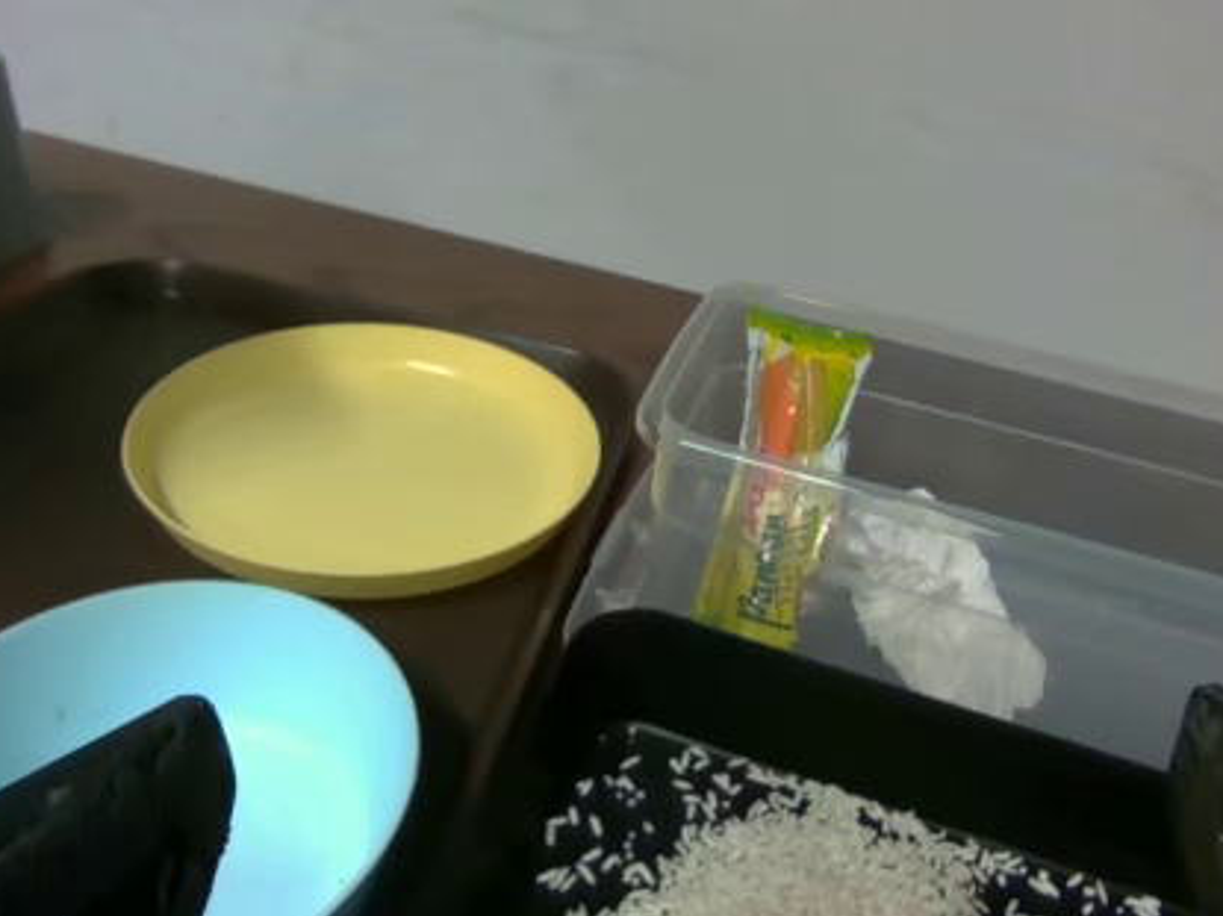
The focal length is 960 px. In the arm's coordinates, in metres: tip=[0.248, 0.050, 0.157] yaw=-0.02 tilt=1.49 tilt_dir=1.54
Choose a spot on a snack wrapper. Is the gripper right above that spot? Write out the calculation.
Snack wrapper: at (782, 478)
Where the gripper would land: below the picture
Gap right in the picture ≈ 0.043 m
Gap up in the picture ≈ 0.195 m
Picture right, in the arm's axes = (cos(yaw), sin(yaw)) = (cos(-0.02), sin(-0.02)) = (1.000, -0.020)
Picture up, in the arm's axes = (-sin(yaw), cos(yaw)) = (0.020, 1.000)
Move = gap right × picture right + gap up × picture up = 0.043 × (1.000, -0.020) + 0.195 × (0.020, 1.000) = (0.047, 0.194) m
New position = tip + move = (0.248, 0.050) + (0.047, 0.194) = (0.295, 0.244) m
Distance to move = √(0.047² + 0.194²) = 0.200 m
Lined up (within 0.02 m)? 0.200 ≥ 0.02, so no
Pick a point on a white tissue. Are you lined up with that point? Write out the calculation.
White tissue: at (938, 611)
Where the gripper would land: below the picture
Gap right in the picture ≈ 0.105 m
Gap up in the picture ≈ 0.191 m
Picture right, in the arm's axes = (cos(yaw), sin(yaw)) = (cos(-0.02), sin(-0.02)) = (1.000, -0.020)
Picture up, in the arm's axes = (-sin(yaw), cos(yaw)) = (0.020, 1.000)
Move = gap right × picture right + gap up × picture up = 0.105 × (1.000, -0.020) + 0.191 × (0.020, 1.000) = (0.109, 0.189) m
New position = tip + move = (0.248, 0.050) + (0.109, 0.189) = (0.357, 0.239) m
Distance to move = √(0.109² + 0.189²) = 0.218 m
Lined up (within 0.02 m)? 0.218 ≥ 0.02, so no
